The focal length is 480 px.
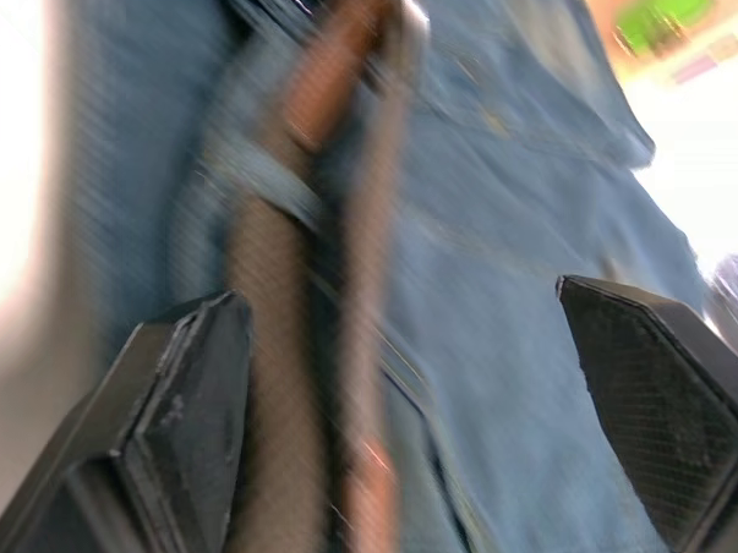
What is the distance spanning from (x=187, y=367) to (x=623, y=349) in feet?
0.225

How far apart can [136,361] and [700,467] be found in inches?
3.04

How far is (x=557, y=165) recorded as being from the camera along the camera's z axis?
31.6 centimetres

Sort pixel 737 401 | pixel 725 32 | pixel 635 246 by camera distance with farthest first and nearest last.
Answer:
pixel 725 32, pixel 635 246, pixel 737 401

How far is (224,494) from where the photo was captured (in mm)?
75

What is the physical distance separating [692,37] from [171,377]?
688 mm

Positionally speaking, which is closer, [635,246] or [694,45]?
[635,246]

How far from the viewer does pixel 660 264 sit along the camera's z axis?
0.386 meters

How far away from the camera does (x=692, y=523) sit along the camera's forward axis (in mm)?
66

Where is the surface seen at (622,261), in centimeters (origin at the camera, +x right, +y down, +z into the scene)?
(18.1, -1.1, 34.4)

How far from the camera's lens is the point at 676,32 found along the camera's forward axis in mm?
557

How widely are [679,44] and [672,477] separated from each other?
0.654 meters

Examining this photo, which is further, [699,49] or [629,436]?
[699,49]

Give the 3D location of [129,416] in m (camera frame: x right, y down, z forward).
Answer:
(-0.029, 0.017, 0.058)

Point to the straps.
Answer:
(367, 235)

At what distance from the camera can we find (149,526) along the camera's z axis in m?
0.061

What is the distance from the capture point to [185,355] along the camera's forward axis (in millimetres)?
68

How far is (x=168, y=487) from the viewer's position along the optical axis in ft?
0.202
